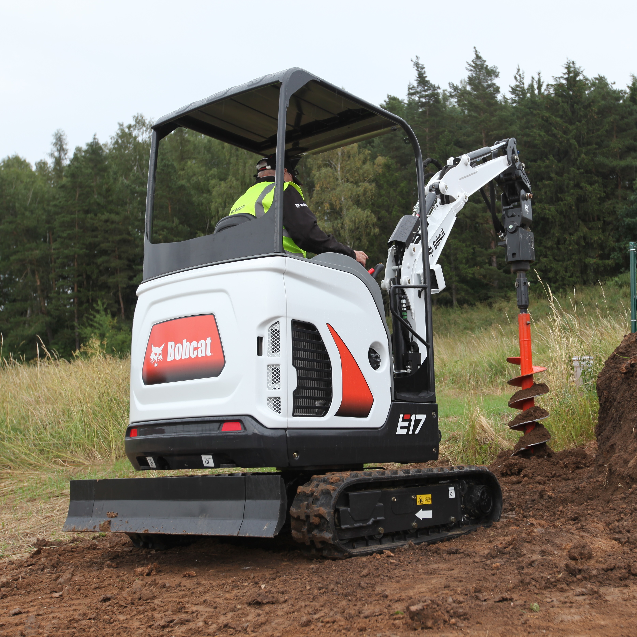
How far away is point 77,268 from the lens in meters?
36.0

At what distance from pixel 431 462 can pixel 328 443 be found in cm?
326

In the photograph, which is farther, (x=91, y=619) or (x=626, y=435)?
(x=626, y=435)

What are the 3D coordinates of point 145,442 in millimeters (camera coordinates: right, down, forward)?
(-975, 701, 3756)

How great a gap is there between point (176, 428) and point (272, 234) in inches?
46.3

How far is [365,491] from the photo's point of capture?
11.6ft

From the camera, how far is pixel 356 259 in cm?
407

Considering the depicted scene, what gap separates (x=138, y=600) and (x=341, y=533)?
1041 mm

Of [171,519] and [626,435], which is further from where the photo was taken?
[626,435]

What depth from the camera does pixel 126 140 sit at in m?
44.4

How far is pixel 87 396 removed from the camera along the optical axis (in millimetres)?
8156

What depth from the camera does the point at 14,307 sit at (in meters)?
36.2

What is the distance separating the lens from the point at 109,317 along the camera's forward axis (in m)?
31.0

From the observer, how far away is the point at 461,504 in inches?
166

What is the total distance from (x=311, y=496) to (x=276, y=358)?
2.37 ft

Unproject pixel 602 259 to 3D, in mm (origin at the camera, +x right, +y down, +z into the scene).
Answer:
(13193, -2749, 30875)

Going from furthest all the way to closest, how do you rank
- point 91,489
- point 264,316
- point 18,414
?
point 18,414 → point 91,489 → point 264,316

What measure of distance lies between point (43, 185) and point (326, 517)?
45038 millimetres

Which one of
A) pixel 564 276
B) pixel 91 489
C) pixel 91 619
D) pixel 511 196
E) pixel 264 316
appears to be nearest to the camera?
pixel 91 619

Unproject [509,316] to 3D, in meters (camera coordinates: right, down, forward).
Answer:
(8.05, -0.07, 27.97)

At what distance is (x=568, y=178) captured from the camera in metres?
31.2

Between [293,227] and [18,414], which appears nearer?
[293,227]

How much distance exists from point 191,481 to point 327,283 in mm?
1298
